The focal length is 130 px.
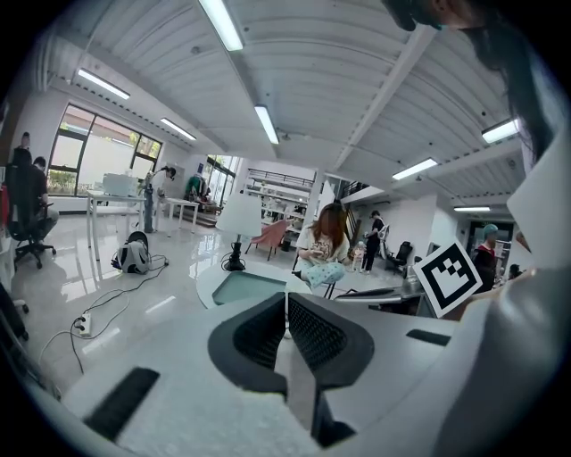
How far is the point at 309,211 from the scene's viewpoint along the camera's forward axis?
394.9 centimetres

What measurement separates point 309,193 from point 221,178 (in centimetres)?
327.2

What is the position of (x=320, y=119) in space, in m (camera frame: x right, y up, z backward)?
(0.649, 2.022, -2.068)

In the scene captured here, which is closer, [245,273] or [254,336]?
[254,336]

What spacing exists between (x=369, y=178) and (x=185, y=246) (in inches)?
204.04

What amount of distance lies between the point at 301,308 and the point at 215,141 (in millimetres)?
4733

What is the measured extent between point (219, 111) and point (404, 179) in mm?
5024

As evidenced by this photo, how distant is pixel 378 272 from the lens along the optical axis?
11.630ft

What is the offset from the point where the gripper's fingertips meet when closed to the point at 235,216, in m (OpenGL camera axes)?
(-0.208, 0.100, -0.416)

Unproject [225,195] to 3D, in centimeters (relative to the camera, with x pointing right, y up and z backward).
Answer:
(-224.5, 123.0, -471.3)

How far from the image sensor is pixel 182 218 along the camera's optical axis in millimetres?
3727

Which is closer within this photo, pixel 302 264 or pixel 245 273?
pixel 245 273

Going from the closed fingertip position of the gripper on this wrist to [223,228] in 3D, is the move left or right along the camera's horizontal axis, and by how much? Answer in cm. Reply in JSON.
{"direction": "left", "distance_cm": 26.0}

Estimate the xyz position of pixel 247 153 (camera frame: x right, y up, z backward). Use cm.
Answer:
(-124.8, 246.2, -401.9)

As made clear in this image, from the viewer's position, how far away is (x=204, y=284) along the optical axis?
1.433 ft

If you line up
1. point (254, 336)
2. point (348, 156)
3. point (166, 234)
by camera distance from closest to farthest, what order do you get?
point (254, 336), point (166, 234), point (348, 156)

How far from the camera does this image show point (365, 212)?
198.76 inches

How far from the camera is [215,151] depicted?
13.226 feet

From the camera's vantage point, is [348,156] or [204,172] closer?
[348,156]

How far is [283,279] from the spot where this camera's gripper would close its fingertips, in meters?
0.576

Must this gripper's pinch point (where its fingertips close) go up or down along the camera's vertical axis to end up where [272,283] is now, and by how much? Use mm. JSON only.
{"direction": "down", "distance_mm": 199}

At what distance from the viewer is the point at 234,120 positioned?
248.9cm

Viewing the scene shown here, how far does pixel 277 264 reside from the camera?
247.3 centimetres

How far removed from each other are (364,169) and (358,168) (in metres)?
0.186

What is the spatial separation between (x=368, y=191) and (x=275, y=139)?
4.009 metres

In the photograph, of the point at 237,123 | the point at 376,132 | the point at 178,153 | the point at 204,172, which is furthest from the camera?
the point at 204,172

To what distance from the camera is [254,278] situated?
58.4 centimetres
